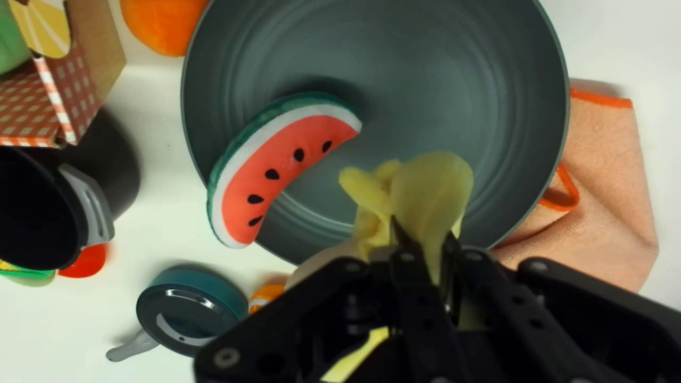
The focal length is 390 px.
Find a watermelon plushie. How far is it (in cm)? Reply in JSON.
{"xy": [308, 123], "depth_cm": 24.8}
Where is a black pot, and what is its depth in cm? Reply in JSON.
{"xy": [69, 188], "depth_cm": 25.4}
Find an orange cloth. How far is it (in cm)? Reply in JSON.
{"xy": [587, 229], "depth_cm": 28.9}
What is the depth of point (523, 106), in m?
0.258
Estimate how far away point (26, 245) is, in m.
0.304
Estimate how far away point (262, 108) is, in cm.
28.8
